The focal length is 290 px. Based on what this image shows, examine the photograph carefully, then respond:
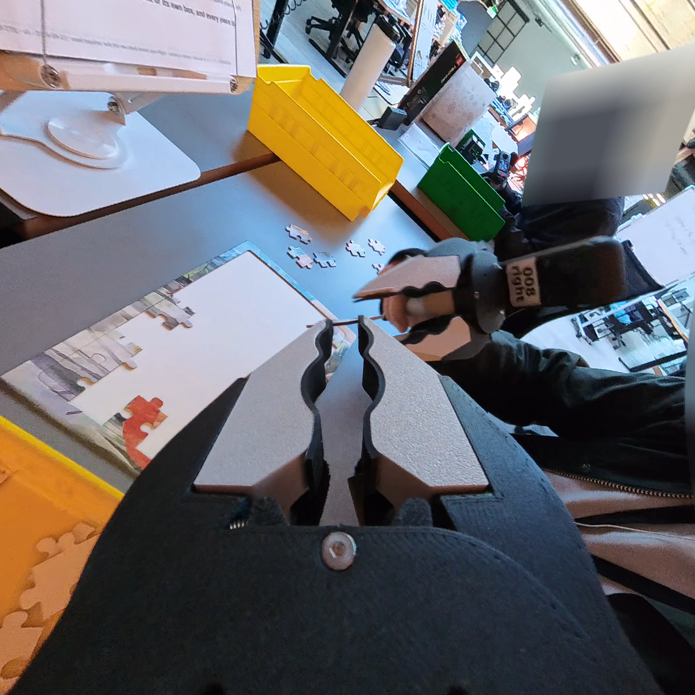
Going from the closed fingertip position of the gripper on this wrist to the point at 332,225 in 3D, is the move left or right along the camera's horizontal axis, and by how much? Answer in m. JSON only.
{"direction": "left", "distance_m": 0.030}

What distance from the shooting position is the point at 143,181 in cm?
37.2

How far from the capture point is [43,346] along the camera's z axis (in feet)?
0.795

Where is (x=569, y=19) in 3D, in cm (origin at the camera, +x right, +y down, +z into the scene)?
(331.1, -488.7, 434.8)

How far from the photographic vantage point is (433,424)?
78 millimetres

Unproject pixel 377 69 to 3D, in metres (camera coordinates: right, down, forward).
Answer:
(0.079, -0.745, 0.781)

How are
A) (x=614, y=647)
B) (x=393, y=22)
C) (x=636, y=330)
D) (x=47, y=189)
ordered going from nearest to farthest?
(x=614, y=647), (x=47, y=189), (x=393, y=22), (x=636, y=330)

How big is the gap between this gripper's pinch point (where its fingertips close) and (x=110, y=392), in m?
0.234

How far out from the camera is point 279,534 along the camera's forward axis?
52 mm

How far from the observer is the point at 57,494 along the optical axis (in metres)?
0.194

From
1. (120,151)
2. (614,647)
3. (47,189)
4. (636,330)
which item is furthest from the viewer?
(636,330)

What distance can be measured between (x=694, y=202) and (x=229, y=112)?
13.794 feet

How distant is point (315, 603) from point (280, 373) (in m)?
0.063

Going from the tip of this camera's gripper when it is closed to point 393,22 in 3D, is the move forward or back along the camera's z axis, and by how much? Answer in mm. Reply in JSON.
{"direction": "forward", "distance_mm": 565}

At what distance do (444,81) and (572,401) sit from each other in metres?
1.206

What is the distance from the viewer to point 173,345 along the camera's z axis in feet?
0.984

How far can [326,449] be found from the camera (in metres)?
0.339

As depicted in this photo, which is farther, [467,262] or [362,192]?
[362,192]

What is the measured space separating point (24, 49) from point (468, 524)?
0.357 m

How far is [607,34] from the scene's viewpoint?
4279 mm

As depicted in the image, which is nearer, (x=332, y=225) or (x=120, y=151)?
(x=120, y=151)

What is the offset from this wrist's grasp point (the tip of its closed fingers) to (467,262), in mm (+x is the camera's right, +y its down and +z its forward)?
(99, -55, 87)

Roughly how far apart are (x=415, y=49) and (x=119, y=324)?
135.1 centimetres

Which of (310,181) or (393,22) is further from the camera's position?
(393,22)

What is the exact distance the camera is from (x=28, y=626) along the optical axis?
17.4 cm

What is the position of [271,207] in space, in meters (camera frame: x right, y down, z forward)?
(-0.129, -0.237, 0.493)

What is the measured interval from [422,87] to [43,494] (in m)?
1.449
